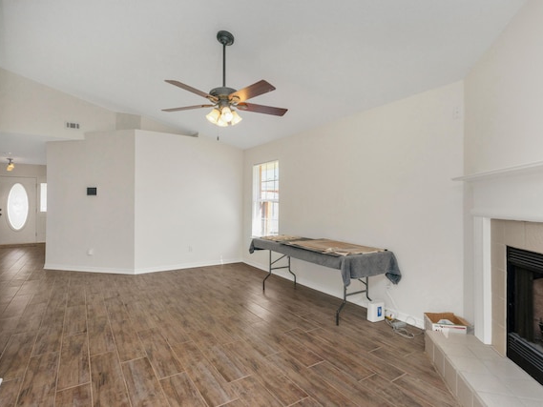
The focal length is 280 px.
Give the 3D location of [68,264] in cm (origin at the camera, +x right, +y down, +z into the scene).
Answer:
(-392, 117, 527)

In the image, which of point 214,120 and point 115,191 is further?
point 115,191

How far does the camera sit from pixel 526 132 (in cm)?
191

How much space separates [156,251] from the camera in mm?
5363

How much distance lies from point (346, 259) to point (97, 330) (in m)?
2.71

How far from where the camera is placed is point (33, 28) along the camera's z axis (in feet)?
10.1

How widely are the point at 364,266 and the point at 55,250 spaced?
5632 mm

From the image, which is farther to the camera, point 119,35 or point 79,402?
point 119,35

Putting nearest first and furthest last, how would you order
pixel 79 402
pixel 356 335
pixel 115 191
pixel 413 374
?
pixel 79 402 → pixel 413 374 → pixel 356 335 → pixel 115 191

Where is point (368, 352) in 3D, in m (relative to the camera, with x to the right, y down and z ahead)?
(0.87, 1.33, 2.54)

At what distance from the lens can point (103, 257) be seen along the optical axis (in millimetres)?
5211

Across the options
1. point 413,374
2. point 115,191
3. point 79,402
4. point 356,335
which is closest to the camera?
point 79,402

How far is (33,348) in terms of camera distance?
2483 millimetres

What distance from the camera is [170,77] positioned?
12.4 ft

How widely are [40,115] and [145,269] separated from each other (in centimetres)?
327

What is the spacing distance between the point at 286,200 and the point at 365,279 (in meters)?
2.03

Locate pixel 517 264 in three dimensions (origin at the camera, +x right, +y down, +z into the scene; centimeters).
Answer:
(177, 44, 209)

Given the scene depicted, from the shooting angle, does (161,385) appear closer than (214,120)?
Yes

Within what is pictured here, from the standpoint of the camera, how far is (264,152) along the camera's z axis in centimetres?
565

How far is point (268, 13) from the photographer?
2373 millimetres

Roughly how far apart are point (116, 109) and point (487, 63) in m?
5.70

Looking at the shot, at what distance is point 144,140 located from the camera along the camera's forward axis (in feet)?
17.3

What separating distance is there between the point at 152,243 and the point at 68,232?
162 cm
